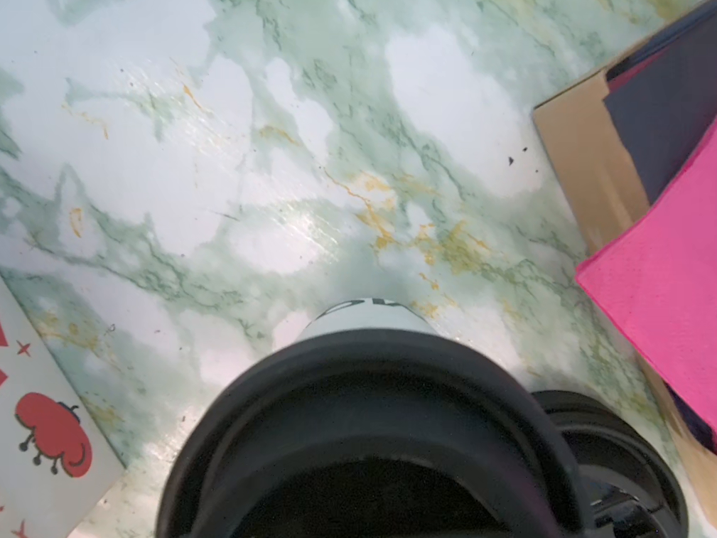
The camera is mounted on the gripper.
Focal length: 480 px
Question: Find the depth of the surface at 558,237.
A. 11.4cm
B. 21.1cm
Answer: B

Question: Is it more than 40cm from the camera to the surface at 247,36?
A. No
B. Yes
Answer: A

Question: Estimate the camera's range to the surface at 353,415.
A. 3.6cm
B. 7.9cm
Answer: B

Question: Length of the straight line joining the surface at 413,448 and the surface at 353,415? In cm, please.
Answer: 1.1cm

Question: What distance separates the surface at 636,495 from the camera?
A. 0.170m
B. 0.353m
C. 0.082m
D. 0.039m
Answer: A

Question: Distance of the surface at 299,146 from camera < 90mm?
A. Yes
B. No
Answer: B

